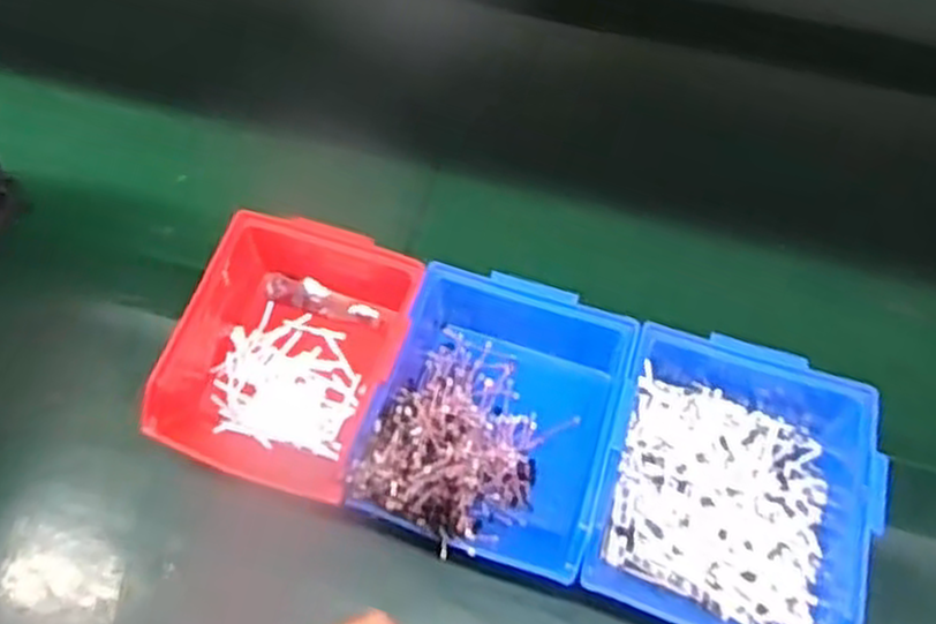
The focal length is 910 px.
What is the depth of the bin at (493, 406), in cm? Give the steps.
Opposite edges: (534, 283), (453, 552)
Actual size ~ 15.0 cm
Apparent size = sqrt((534 - 453)**2 + (552 - 283)**2) = 281 px
Depth = focal length * actual size / apparent size = 910 * 15.0 / 281 = 48.6 cm
